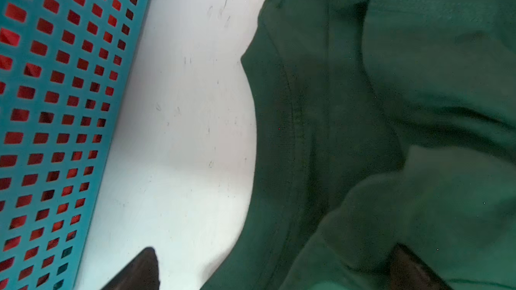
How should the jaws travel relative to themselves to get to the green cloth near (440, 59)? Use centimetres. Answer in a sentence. Head 7.9 cm to the right, 5.8 cm up and 5.4 cm forward.
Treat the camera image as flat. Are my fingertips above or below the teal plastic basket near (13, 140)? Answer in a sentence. In the camera image, the fingertips are below the teal plastic basket near (13, 140).
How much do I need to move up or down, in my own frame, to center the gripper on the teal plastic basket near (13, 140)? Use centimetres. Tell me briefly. Just 2.3 cm up.
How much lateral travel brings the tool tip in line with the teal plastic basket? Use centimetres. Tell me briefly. Probably 12.2 cm to the left.
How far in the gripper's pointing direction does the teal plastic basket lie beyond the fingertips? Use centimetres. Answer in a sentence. That'd be 4.6 cm.
